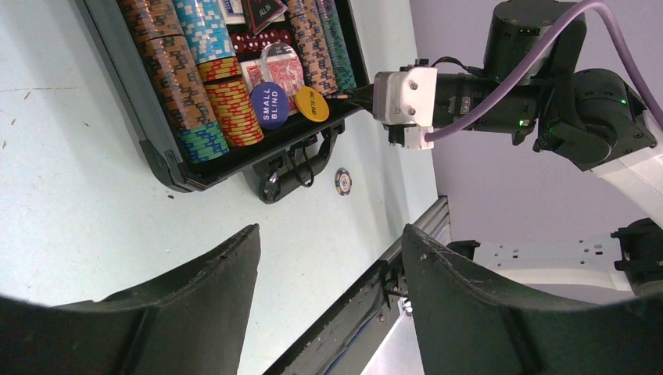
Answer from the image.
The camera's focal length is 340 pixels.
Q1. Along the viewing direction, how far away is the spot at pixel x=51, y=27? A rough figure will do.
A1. Looks like 0.23 metres.

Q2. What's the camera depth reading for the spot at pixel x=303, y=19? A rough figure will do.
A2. Approximately 0.39 metres.

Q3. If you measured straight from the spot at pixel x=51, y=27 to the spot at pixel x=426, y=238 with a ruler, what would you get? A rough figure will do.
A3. Just about 0.28 metres.

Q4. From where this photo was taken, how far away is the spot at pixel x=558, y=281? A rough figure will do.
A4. 0.47 metres from the camera.

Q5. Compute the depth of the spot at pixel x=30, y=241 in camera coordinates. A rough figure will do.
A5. Roughly 0.21 metres.

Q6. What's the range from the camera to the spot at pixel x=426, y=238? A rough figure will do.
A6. It's roughly 0.12 metres from the lens.

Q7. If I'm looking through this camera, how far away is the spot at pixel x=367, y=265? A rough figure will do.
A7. 0.56 metres, roughly.

